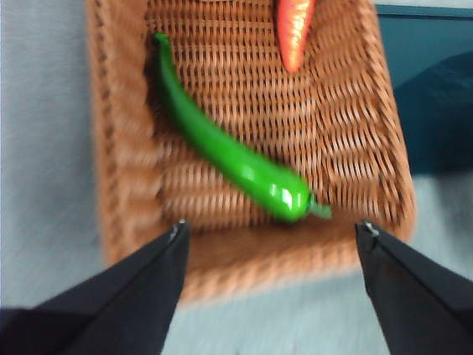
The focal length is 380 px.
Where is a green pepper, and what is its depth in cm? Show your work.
Pixel: (278, 190)
Endpoints: (156, 67), (300, 218)
Apparent size = √((300 - 156)² + (218 - 67)²) = 209 px
Actual size ≈ 14.6 cm
Depth = focal length × actual size / apparent size = 380 × 14.6 / 209 = 26.5 cm
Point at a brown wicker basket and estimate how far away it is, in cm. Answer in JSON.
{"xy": [324, 120], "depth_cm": 30.9}
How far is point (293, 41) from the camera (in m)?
0.306
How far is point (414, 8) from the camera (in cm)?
38.9
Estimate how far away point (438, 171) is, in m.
0.350
